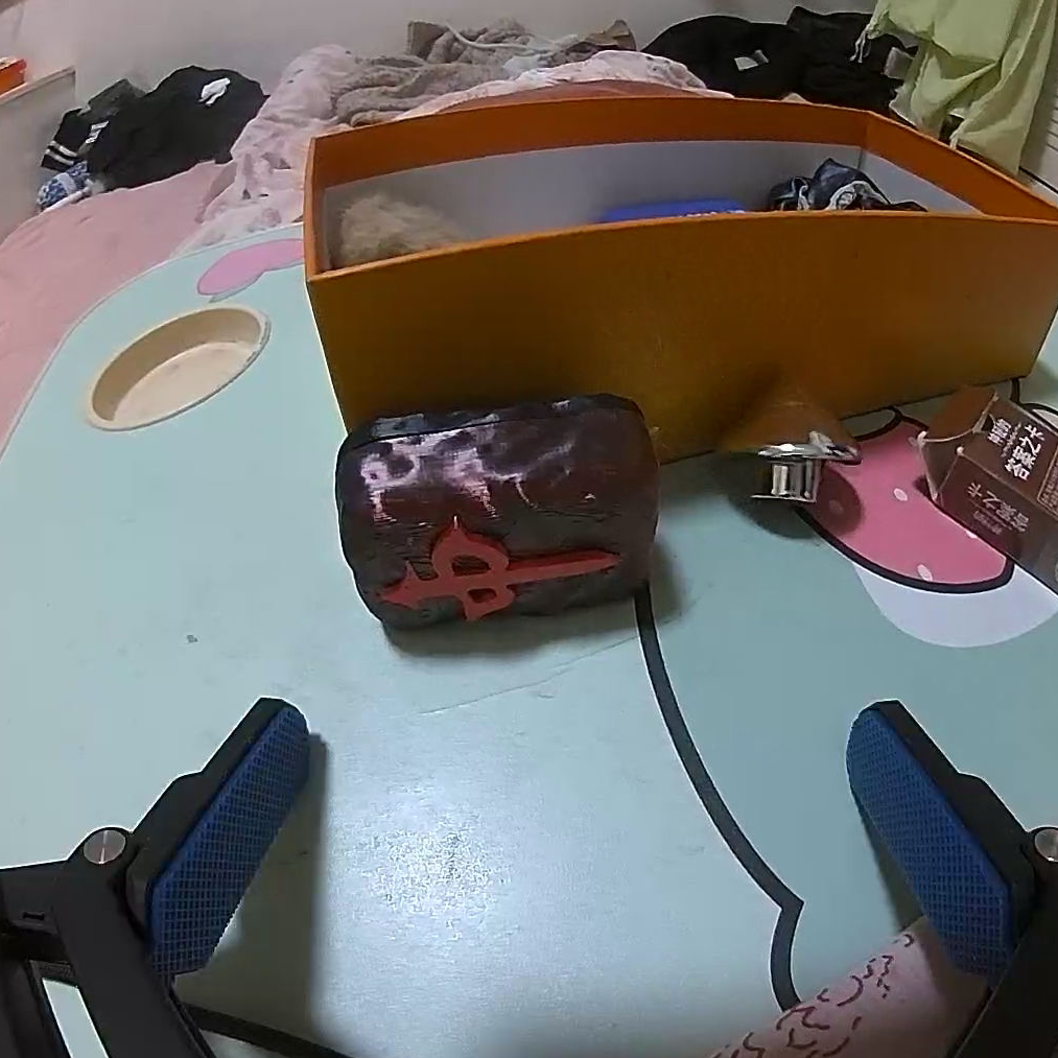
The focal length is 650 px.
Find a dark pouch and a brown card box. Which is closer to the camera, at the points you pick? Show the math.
Dark pouch: at (496, 508), depth ≈ 10.7 cm
Brown card box: at (1039, 492), depth ≈ 13.0 cm
Comparison: 10.7 < 13.0
Answer: dark pouch
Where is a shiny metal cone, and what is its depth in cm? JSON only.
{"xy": [799, 450], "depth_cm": 13.5}
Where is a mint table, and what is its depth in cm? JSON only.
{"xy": [475, 870], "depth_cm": 9.6}
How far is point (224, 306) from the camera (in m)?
0.23
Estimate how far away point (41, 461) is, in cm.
16.7
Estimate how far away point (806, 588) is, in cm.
13.6
